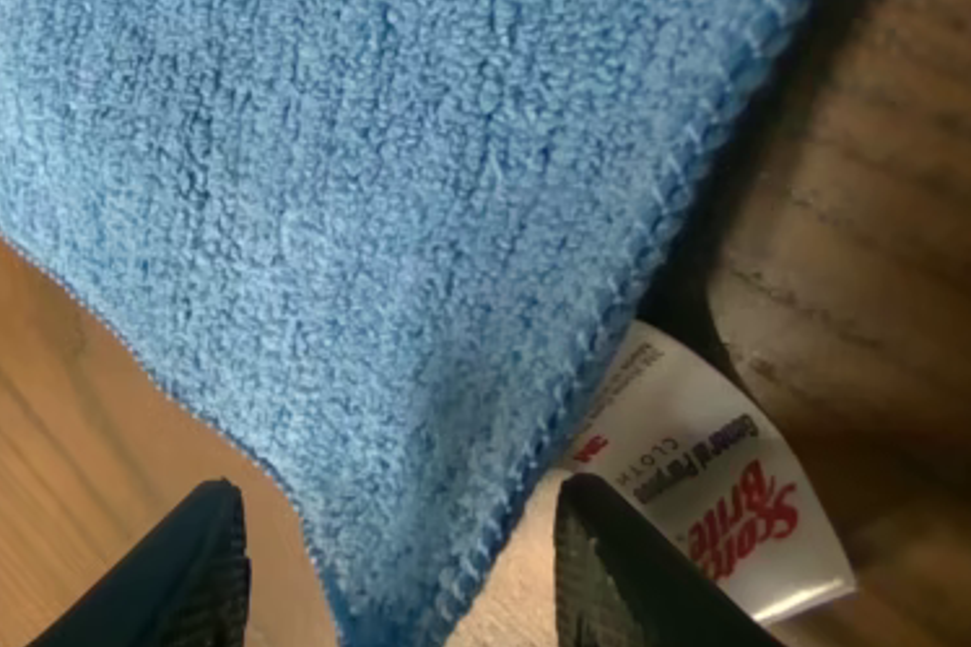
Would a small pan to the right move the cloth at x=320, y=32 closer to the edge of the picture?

Yes.

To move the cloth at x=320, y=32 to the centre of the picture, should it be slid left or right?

Right.

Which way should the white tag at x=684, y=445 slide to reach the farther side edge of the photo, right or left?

Left.

